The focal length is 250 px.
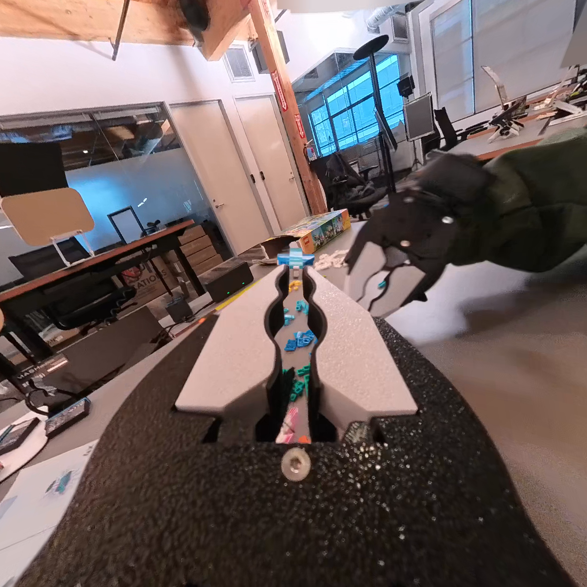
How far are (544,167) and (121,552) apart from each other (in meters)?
0.40

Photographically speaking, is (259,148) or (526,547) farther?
(259,148)

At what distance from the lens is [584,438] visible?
16.2 cm

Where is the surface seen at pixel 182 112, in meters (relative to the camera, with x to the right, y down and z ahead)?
(-1.681, -2.727, 3.714)

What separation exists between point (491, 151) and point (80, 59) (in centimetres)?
434.4

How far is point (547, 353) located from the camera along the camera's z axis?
0.22 m

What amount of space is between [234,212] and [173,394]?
4735 millimetres

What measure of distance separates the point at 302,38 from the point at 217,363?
5.84 metres

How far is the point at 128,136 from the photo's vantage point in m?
3.33

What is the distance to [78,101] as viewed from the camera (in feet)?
9.53

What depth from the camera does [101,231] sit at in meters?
3.23

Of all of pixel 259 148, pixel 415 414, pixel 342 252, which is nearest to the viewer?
pixel 415 414

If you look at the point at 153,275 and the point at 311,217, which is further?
the point at 153,275

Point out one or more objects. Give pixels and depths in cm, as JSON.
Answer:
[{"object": "grey table", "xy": [476, 365], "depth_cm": 23.5}, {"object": "lego box", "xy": [320, 228], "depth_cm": 75.1}]

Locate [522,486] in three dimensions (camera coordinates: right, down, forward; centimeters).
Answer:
(14.2, 11.9, 15.3)

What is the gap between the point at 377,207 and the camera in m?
4.06

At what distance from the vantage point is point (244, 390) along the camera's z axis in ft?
0.22

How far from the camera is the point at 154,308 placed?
10.921 ft
